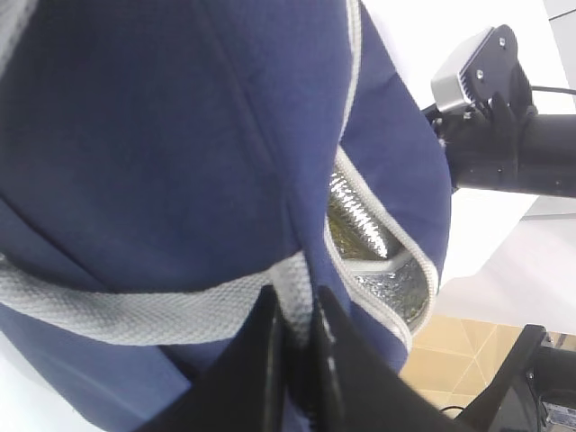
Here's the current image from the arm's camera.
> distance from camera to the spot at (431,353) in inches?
63.4
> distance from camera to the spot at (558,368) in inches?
21.6
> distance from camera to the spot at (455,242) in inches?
19.9
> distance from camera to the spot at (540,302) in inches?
42.8
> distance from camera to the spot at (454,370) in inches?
65.9
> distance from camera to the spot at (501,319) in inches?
47.7
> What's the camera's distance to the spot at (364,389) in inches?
2.8
